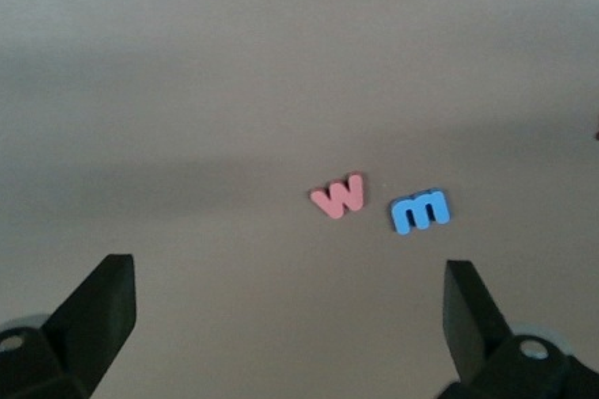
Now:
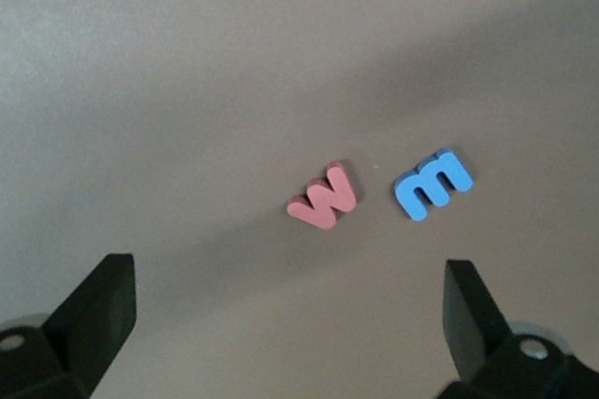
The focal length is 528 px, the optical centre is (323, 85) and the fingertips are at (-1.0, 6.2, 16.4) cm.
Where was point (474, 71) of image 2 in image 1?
[475, 141]
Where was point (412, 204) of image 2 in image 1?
[401, 221]
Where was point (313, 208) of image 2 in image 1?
[330, 199]
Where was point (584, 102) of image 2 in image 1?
[543, 188]
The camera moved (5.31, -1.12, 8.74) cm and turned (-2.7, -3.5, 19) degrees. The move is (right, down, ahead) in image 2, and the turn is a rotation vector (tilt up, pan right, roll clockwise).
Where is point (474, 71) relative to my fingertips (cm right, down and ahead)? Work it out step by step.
Match in image 1: (475, 141)
Lens distortion: small
Without the rotation = (475, 141) rotated by (2.7, 3.5, -19) degrees = (516, 58)
Parallax in x = 516 - 474 = 42 px
Pixels from centre = 516 - 323 = 193 px
Depth = (focal length * move right - pixels from centre * move ahead) / parallax = (528 * 5.31 - 193 * 8.74) / 42 = (2803.68 - 1686.82) / 42 = 1116.86 / 42 = 26.6 cm
Right of the camera = (x - centre x) * depth / focal length = (474 - 323) * 26.6 / 528 = 7.6 cm
Down from the camera = (y - centre y) * depth / focal length = (71 - 85) * 26.6 / 528 = -0.7 cm
From the fingertips = (right, down, depth) - fingertips = (7.6, -0.7, 26.6) - (-1.0, 6.2, 16.4) = (8.6, -6.9, 10.2) cm
Between the fingers? no
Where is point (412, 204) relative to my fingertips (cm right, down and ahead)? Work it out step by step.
Match in image 1: (401, 221)
Lens distortion: small
Without the rotation = (401, 221) rotated by (2.7, 3.5, -19) degrees = (469, 159)
Parallax in x = 469 - 412 = 57 px
Pixels from centre = 469 - 323 = 146 px
Depth = (focal length * move right - pixels from centre * move ahead) / parallax = (528 * 5.31 - 146 * 8.74) / 57 = (2803.68 - 1276.04) / 57 = 1527.64 / 57 = 26.8 cm
Right of the camera = (x - centre x) * depth / focal length = (412 - 323) * 26.8 / 528 = 4.5 cm
Down from the camera = (y - centre y) * depth / focal length = (204 - 85) * 26.8 / 528 = 6.0 cm
From the fingertips = (right, down, depth) - fingertips = (4.5, 6.0, 26.8) - (-1.0, 6.2, 16.4) = (5.5, -0.2, 10.4) cm
Between the fingers? no
